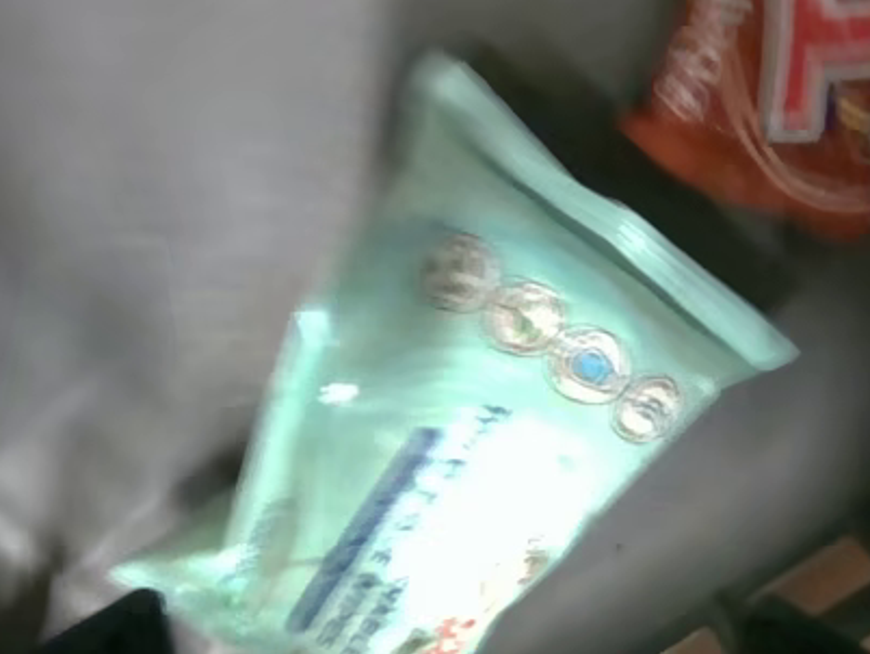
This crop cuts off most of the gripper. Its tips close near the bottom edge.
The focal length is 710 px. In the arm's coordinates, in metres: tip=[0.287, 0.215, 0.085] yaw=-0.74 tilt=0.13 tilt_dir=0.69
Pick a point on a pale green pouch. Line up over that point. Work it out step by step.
Pale green pouch: at (466, 427)
Where the gripper would land: (440, 487)
Gap right in the image ~ 0.005 m
Gap up in the image ~ 0.013 m
Image right, in the arm's axes = (cos(yaw), sin(yaw)) = (cos(-0.74), sin(-0.74)) = (0.738, -0.674)
Image up, in the arm's axes = (-sin(yaw), cos(yaw)) = (0.674, 0.738)
Move = gap right * image right + gap up * image up = 0.005 * (0.738, -0.674) + 0.013 * (0.674, 0.738) = (0.012, 0.006) m
New position = tip + move = (0.287, 0.215) + (0.012, 0.006) = (0.299, 0.221) m
Length of the move = sqrt(0.012**2 + 0.006**2) = 0.013 m
Lined up before moving (within 0.02 m)? 0.013 < 0.02, so yes
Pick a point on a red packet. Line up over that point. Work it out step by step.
Red packet: at (791, 81)
Where the gripper would land: (440, 487)
Gap right in the image ~ 0.060 m
Gap up in the image ~ 0.074 m
Image right, in the arm's axes = (cos(yaw), sin(yaw)) = (cos(-0.74), sin(-0.74)) = (0.738, -0.674)
Image up, in the arm's axes = (-sin(yaw), cos(yaw)) = (0.674, 0.738)
Move = gap right * image right + gap up * image up = 0.060 * (0.738, -0.674) + 0.074 * (0.674, 0.738) = (0.094, 0.014) m
New position = tip + move = (0.287, 0.215) + (0.094, 0.014) = (0.381, 0.229) m
Length of the move = sqrt(0.094**2 + 0.014**2) = 0.095 m
Lined up before moving (within 0.02 m)? 0.095 >= 0.02, so no
